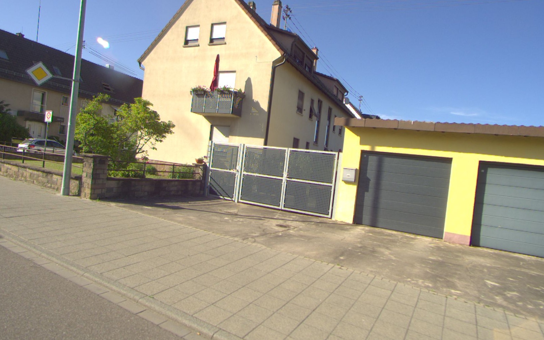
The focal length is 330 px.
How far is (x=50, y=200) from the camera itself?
765 cm

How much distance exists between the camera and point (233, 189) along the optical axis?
11.7m

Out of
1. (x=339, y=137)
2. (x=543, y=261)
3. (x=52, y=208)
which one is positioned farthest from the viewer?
(x=339, y=137)

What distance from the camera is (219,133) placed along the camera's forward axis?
17.5m

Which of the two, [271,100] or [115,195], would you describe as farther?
[271,100]

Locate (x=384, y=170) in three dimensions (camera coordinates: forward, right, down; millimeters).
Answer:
(9683, 3229, 9)

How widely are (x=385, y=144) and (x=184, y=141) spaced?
12050mm

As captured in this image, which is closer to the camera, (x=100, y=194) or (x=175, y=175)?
(x=100, y=194)

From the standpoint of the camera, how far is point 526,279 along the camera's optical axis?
232 inches

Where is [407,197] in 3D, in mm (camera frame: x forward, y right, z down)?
(9443, 3785, 755)

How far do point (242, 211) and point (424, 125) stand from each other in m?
5.48

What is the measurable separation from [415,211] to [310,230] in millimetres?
3233

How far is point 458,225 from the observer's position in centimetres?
878

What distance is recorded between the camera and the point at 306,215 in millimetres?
10694

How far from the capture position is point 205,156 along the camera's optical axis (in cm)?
1434

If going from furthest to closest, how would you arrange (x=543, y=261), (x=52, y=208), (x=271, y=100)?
(x=271, y=100), (x=543, y=261), (x=52, y=208)

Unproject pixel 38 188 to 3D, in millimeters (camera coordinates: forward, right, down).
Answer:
(8982, -6487, 491)

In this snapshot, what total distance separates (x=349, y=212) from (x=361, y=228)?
72cm

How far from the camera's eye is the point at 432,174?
361 inches

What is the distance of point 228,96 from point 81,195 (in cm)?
1028

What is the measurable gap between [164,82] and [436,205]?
15.8 metres

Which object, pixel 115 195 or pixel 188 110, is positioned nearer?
pixel 115 195

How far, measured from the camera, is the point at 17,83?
93.1 feet
